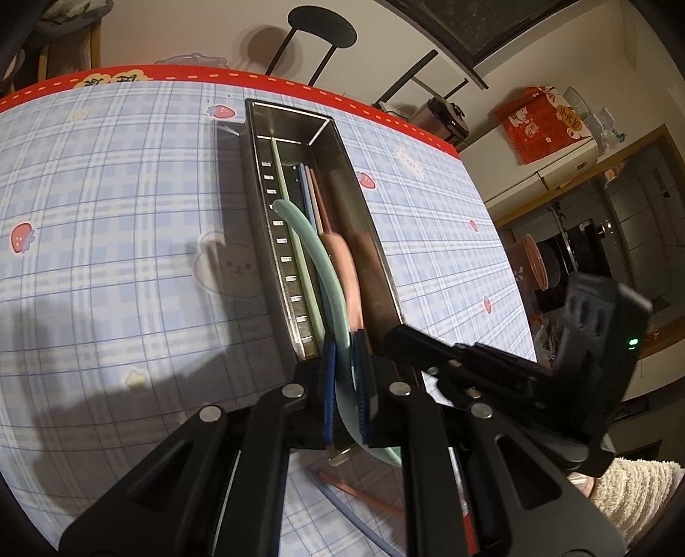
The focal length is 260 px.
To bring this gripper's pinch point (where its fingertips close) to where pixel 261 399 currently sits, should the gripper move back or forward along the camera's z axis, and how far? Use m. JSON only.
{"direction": "back", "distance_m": 0.056}

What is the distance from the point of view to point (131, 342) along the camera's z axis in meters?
0.12

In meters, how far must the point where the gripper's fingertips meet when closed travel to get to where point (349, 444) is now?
0.07

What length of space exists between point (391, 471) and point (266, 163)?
1.009 feet

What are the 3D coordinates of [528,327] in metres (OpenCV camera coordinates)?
(0.421, 0.119, 0.483)

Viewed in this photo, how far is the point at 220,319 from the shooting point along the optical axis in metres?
0.16

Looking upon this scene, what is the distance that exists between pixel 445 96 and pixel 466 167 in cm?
58.7

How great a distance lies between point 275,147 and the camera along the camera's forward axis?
233 mm

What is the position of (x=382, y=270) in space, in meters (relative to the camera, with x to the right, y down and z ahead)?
(0.032, -0.004, 0.207)

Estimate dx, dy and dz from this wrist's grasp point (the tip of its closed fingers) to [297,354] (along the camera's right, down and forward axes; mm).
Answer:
(-25, 10, 13)

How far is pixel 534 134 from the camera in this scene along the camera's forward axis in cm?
118.2

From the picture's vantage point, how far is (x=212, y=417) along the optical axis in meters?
0.06

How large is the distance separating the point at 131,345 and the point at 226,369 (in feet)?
0.21

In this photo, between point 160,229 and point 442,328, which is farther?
point 442,328

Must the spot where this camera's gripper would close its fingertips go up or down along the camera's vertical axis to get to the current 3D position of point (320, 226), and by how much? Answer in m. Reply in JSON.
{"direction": "up", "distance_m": 0.077}

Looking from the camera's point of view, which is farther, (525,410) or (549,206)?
(549,206)

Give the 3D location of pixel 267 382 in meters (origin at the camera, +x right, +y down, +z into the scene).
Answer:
(-0.051, 0.073, 0.164)

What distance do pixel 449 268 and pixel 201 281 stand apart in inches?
11.99

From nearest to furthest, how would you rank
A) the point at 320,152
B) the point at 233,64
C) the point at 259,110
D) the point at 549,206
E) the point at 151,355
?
the point at 151,355
the point at 259,110
the point at 320,152
the point at 233,64
the point at 549,206

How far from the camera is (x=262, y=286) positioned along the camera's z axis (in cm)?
18.6

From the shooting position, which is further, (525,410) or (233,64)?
(233,64)

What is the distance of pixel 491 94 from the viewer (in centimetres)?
124.7

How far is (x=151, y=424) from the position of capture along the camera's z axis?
10.9 centimetres

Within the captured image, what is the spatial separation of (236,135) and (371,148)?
0.19 metres

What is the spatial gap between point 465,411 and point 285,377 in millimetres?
134

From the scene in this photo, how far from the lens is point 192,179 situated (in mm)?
178

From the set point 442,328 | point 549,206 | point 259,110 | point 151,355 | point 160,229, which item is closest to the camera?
point 151,355
